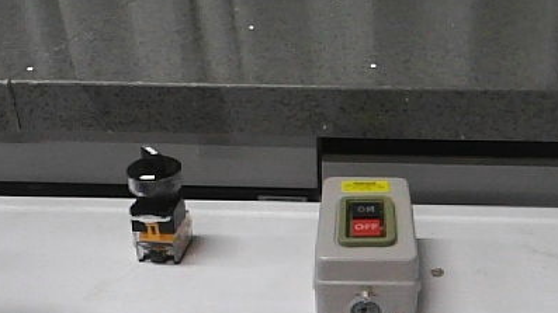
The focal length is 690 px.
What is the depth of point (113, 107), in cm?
50.7
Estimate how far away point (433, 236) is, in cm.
49.2
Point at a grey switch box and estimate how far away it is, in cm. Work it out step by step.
Location: (367, 253)
Endpoints: (315, 252), (416, 252)
Span in pixels = 416 - 315 = 101 px
True span ~ 5.6 cm
Depth = focal length * true span / span in pixels = 690 * 5.6 / 101 = 38.3 cm
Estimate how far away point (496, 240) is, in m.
0.486
